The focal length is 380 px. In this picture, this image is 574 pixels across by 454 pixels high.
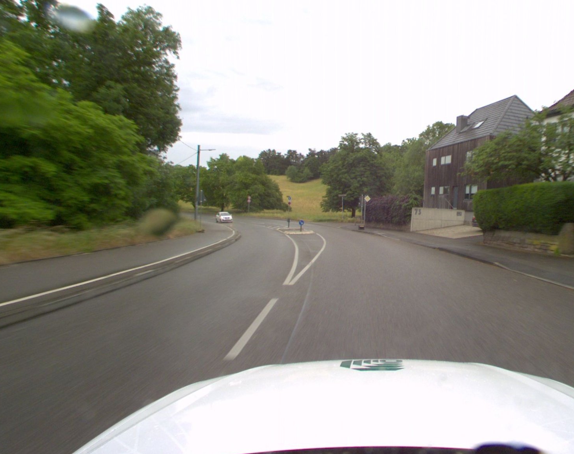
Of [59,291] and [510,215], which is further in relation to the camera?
[510,215]

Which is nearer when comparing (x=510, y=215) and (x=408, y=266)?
(x=408, y=266)

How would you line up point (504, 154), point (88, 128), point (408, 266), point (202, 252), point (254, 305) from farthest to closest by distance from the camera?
point (88, 128) → point (202, 252) → point (504, 154) → point (408, 266) → point (254, 305)

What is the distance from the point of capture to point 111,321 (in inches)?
246

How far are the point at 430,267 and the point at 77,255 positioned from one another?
34.6 ft

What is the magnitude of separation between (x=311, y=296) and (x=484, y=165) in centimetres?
1082

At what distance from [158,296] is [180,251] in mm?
7595

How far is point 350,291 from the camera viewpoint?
7713 mm

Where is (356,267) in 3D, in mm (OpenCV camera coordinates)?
(2179, 1222, 11415)

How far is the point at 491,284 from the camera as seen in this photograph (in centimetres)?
769

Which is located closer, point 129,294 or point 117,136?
point 129,294

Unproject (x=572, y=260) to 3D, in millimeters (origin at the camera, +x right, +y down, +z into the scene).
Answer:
(8571, 1020, 9946)

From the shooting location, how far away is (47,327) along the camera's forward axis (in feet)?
19.9

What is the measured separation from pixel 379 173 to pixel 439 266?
148 ft

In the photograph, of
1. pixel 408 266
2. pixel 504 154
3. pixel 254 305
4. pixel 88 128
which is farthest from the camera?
pixel 88 128

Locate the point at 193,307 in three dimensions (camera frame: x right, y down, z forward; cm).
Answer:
(-147, 134, 694)

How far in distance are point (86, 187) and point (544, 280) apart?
15529 mm

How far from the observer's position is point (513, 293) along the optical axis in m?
6.74

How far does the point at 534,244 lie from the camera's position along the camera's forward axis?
13.0m

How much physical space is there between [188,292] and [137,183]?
11.2 metres

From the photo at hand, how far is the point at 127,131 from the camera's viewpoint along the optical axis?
60.0 feet

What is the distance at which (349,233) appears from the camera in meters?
30.5

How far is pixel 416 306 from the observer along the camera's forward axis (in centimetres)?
632
